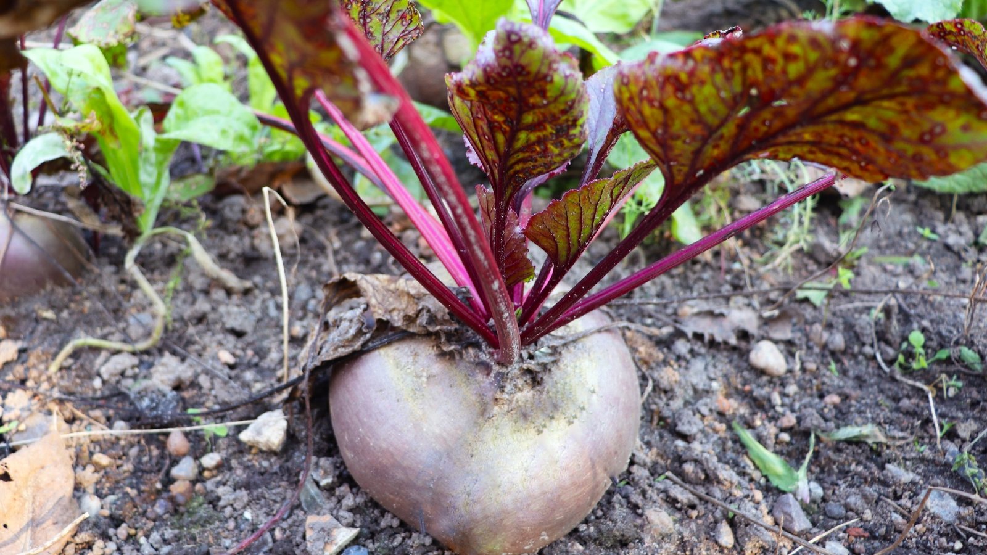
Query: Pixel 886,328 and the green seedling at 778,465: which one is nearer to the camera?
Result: the green seedling at 778,465
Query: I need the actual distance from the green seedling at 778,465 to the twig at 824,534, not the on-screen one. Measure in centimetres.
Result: 3.3 cm
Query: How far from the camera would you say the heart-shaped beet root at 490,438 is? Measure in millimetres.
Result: 279 mm
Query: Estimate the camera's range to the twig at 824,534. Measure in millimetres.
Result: 301 mm
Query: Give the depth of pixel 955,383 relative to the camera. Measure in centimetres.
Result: 34.9 cm
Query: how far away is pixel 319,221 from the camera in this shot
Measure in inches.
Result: 17.0 in
